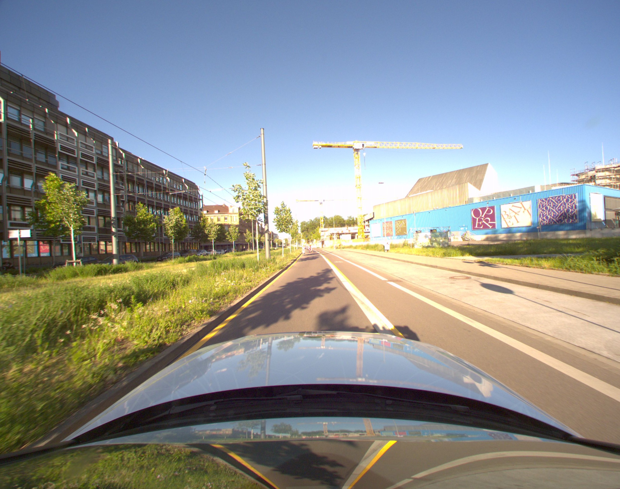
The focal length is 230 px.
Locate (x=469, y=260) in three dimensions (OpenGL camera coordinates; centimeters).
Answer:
(910, -99, -1361)

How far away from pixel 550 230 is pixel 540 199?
5.26m

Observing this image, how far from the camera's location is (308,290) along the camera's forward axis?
773 cm

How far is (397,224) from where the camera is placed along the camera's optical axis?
66955mm

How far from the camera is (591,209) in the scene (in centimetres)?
3460

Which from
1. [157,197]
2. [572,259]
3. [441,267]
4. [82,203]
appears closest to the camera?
[572,259]

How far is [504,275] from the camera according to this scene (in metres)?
8.37

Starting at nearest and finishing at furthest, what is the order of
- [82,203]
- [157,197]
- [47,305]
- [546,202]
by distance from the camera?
[47,305]
[82,203]
[546,202]
[157,197]

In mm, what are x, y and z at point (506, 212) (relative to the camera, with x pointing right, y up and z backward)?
(35517, 5500, -42780)

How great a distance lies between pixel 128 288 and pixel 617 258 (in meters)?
15.0

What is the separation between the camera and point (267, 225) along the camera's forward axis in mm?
16983

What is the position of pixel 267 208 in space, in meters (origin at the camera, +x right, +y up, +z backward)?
(-3.01, 2.18, -14.82)

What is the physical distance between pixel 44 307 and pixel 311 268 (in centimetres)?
1152

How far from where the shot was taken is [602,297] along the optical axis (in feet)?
17.6

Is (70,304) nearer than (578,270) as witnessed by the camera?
Yes

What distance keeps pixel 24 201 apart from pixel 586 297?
1867 inches

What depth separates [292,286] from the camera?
850 centimetres

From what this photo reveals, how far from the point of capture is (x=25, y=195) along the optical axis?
27995 mm

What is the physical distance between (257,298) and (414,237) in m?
25.9

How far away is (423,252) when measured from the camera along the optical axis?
65.5ft

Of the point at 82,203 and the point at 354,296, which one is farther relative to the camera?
the point at 82,203

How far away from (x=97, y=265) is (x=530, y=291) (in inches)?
826

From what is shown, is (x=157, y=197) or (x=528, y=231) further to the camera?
(x=157, y=197)
